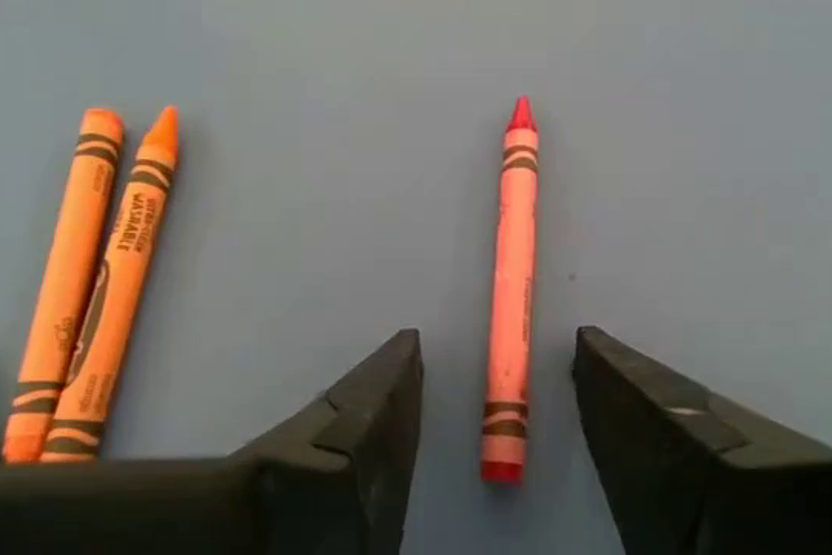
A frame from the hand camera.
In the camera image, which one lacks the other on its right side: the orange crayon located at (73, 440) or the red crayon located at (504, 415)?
The red crayon
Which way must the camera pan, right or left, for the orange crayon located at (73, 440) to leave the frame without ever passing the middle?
Right
